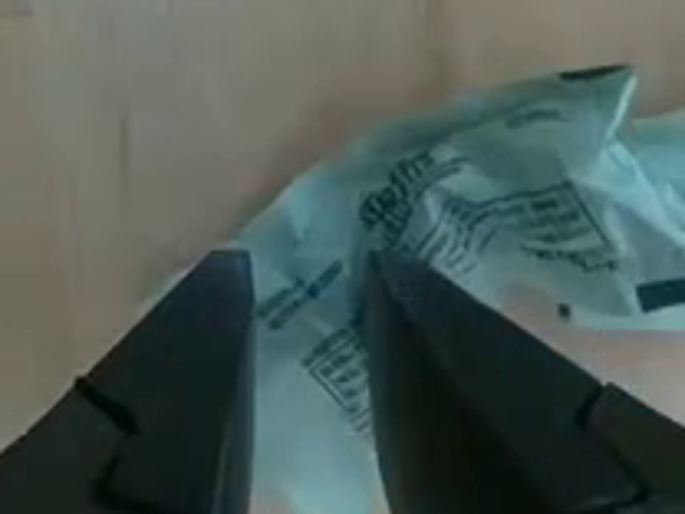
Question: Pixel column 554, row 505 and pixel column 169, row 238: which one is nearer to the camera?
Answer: Pretty sure it's pixel column 554, row 505.

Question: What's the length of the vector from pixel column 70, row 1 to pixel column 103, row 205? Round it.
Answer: Roughly 0.02 m.

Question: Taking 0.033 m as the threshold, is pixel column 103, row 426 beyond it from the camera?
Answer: yes

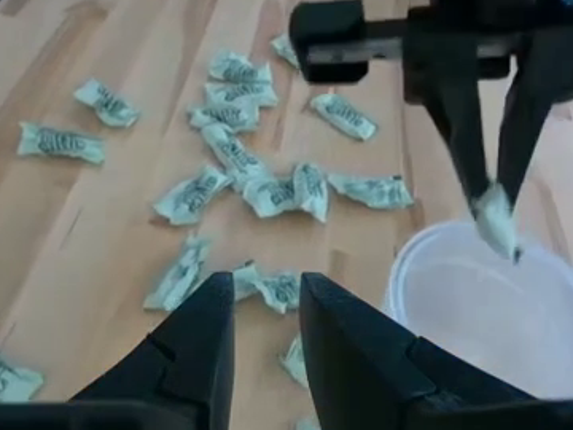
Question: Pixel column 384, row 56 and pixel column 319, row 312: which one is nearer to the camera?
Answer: Pretty sure it's pixel column 319, row 312.

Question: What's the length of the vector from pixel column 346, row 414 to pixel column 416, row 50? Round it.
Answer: Roughly 0.18 m.

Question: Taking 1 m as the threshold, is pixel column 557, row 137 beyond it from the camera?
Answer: no

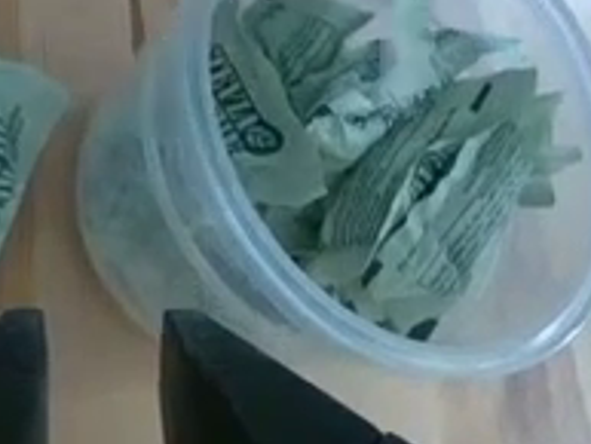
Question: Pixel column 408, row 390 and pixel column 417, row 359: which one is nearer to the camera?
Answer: Pretty sure it's pixel column 417, row 359.

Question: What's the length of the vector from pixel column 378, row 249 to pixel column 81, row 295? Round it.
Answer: Roughly 0.08 m.

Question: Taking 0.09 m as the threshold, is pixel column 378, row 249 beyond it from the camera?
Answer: yes

